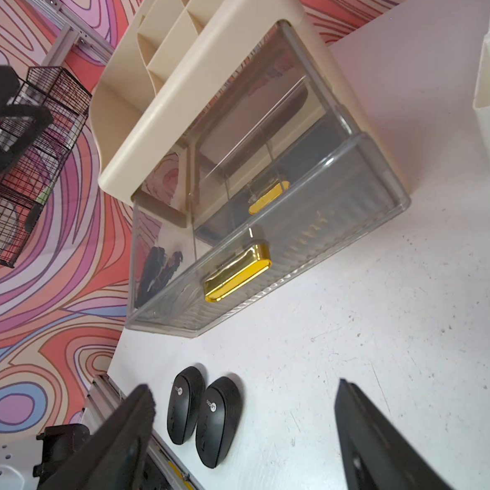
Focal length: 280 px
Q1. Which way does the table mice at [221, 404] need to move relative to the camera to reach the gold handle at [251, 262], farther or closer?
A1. Closer

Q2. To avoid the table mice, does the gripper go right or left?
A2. Right

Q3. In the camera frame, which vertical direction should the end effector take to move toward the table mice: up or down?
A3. Down

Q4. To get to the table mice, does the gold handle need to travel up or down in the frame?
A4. Down

